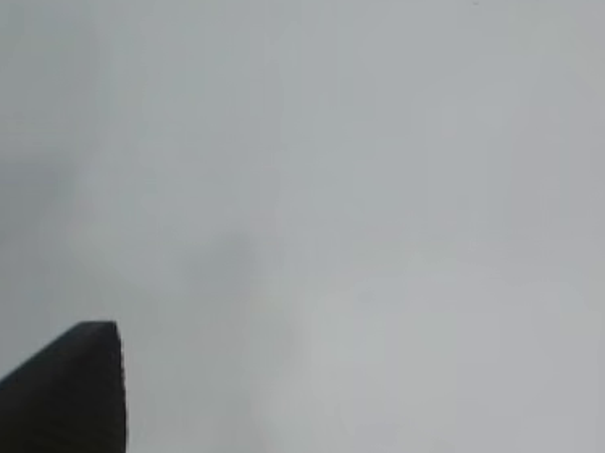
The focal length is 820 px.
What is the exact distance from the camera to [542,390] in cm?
35.4

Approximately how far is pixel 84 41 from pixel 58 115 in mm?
60

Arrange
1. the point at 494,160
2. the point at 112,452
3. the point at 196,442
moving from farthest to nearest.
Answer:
1. the point at 494,160
2. the point at 196,442
3. the point at 112,452

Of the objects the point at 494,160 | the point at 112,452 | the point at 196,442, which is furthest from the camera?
the point at 494,160

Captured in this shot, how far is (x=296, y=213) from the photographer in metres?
0.41

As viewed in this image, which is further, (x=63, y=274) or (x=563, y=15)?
(x=563, y=15)

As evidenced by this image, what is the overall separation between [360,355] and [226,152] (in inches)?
5.33

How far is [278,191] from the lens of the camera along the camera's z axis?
42.0cm

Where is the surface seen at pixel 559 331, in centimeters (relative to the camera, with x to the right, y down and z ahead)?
(11.5, 4.7, 37.0)

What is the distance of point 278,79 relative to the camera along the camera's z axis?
18.39 inches

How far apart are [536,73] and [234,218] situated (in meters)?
0.20

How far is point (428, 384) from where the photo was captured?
14.03 inches

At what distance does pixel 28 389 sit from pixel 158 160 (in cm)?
33.9

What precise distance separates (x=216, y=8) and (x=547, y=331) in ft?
0.91

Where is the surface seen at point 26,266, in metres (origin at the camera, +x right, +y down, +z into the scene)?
(-0.126, 0.018, 0.395)

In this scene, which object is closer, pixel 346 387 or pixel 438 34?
pixel 346 387

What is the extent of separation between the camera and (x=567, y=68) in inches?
18.45

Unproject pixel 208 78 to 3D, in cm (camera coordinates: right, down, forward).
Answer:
(-5.3, -8.4, 46.9)

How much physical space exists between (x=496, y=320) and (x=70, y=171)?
22.3 cm

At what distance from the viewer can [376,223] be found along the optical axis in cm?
40.7

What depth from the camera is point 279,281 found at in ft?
1.27

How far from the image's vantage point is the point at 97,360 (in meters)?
0.11

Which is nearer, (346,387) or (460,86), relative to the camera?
(346,387)
